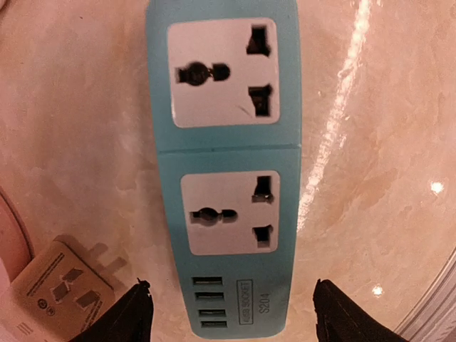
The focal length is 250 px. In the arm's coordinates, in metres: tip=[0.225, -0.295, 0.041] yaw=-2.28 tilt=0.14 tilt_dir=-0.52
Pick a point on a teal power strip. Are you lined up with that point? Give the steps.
Teal power strip: at (236, 292)
Where the gripper would land: (232, 286)
Error right in the image: about 0.002 m
Error up in the image: about -0.004 m
Image right, in the arm's axes = (cos(yaw), sin(yaw)) = (cos(-2.28), sin(-2.28)) = (-0.651, -0.759)
Image up, in the arm's axes = (-sin(yaw), cos(yaw)) = (0.759, -0.651)
Move = error right * image right + error up * image up = 0.002 * (-0.651, -0.759) + (-0.004) * (0.759, -0.651) = (-0.004, 0.001) m
Target = tip + move = (0.225, -0.295) + (-0.004, 0.001) = (0.221, -0.294) m
Distance to move = sqrt((-0.004)^2 + 0.001^2) = 0.004 m
Lined up (within 0.02 m)? 0.004 < 0.02, so yes
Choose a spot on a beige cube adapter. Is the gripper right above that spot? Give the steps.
Beige cube adapter: at (58, 297)
Where the gripper would land: (232, 286)
Error right in the image: about -0.093 m
Error up in the image: about -0.016 m
Image right, in the arm's axes = (cos(yaw), sin(yaw)) = (cos(-2.28), sin(-2.28)) = (-0.651, -0.759)
Image up, in the arm's axes = (-sin(yaw), cos(yaw)) = (0.759, -0.651)
Move = error right * image right + error up * image up = -0.093 * (-0.651, -0.759) + (-0.016) * (0.759, -0.651) = (0.048, 0.081) m
Target = tip + move = (0.225, -0.295) + (0.048, 0.081) = (0.273, -0.214) m
Distance to move = sqrt(0.048^2 + 0.081^2) = 0.094 m
Lined up (within 0.02 m)? 0.094 >= 0.02, so no
